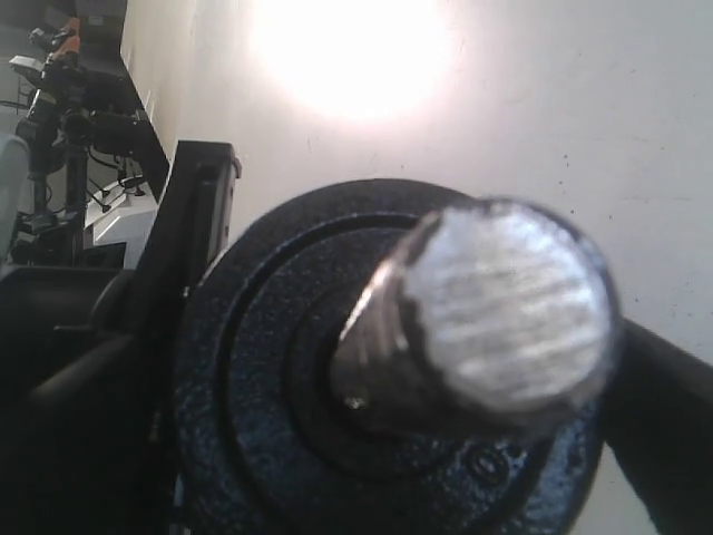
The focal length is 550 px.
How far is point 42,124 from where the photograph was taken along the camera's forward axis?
137.7 centimetres

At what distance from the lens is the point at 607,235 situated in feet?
0.69

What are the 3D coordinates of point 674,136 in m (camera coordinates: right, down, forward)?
(0.110, -0.038, 0.191)

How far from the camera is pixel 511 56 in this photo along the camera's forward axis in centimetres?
26.7

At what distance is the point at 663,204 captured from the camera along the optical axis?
19.2 centimetres

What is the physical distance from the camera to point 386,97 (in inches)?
14.52

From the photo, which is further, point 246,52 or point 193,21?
point 193,21

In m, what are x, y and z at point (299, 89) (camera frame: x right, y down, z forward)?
(-0.052, -0.145, 0.510)

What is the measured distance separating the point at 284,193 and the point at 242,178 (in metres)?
0.14

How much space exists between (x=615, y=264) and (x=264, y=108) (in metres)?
0.46

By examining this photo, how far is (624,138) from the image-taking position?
20.8cm

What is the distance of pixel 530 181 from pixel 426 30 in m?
0.14

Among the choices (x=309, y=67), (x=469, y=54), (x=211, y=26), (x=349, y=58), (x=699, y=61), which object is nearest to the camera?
(x=699, y=61)

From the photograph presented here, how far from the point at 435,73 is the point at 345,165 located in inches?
4.34

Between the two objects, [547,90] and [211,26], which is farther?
[211,26]

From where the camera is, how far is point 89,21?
2683 mm

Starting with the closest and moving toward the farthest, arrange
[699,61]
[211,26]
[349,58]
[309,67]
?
[699,61] < [349,58] < [309,67] < [211,26]

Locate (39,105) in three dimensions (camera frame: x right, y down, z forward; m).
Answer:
(-0.785, -0.350, 1.377)

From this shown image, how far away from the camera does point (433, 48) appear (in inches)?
12.81

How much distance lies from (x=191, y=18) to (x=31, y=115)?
0.61m

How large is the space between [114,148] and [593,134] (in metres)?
1.41

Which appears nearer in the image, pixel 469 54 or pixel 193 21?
pixel 469 54

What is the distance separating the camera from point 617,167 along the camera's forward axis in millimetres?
209
